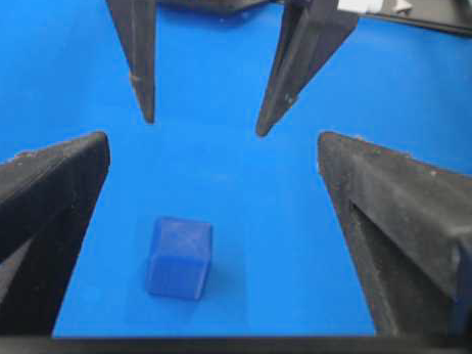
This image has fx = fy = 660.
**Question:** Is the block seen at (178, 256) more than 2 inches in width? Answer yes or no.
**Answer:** No.

